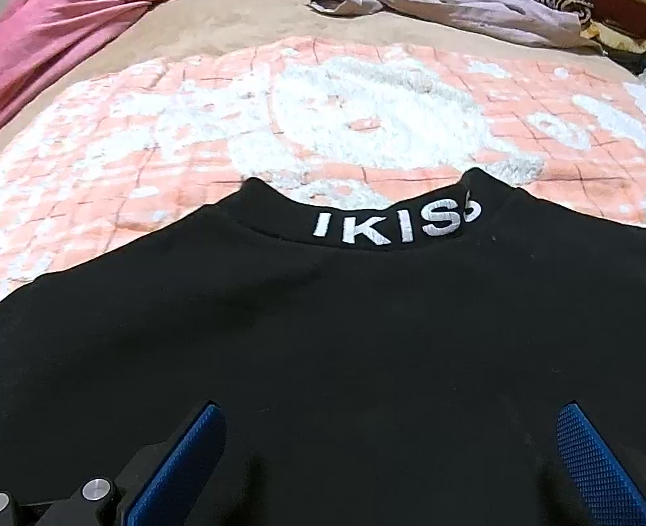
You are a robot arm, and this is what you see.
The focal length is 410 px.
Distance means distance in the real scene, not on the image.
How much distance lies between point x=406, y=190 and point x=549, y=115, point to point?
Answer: 22.6 centimeters
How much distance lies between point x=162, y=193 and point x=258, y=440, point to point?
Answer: 17.7 centimeters
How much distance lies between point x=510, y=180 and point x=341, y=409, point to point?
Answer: 19.8 centimeters
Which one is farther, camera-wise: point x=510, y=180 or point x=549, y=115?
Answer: Point x=549, y=115
